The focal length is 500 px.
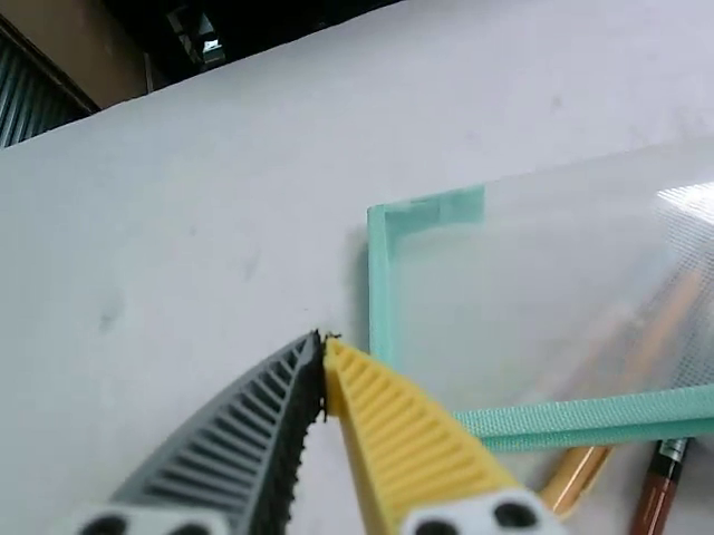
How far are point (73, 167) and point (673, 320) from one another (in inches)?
16.15

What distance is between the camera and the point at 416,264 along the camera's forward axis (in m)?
0.27

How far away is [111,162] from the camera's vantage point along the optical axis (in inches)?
15.19

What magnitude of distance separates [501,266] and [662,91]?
15.4 centimetres

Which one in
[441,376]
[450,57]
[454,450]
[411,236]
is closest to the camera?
[454,450]

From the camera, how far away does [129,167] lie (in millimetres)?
376

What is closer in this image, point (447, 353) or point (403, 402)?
point (403, 402)

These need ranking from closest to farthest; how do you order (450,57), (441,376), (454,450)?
(454,450), (441,376), (450,57)

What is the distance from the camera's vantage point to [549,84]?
32.3 centimetres

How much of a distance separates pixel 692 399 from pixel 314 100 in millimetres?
301

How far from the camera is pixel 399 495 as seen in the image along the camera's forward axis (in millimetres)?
83

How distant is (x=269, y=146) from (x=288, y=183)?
0.04 m

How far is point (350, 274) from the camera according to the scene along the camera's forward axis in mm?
273

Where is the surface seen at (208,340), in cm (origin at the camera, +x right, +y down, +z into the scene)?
(-8.1, 3.8, 27.1)

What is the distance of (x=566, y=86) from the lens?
1.045 feet

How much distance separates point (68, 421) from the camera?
0.858 feet

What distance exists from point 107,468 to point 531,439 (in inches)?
7.64

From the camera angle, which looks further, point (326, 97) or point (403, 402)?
point (326, 97)

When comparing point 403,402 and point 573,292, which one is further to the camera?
point 573,292

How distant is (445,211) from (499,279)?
0.05m

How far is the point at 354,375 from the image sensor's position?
0.12m

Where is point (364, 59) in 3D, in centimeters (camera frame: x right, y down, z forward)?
(0.4, -16.1, 38.7)

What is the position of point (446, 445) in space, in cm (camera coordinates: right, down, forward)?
(1.6, 3.3, 9.4)
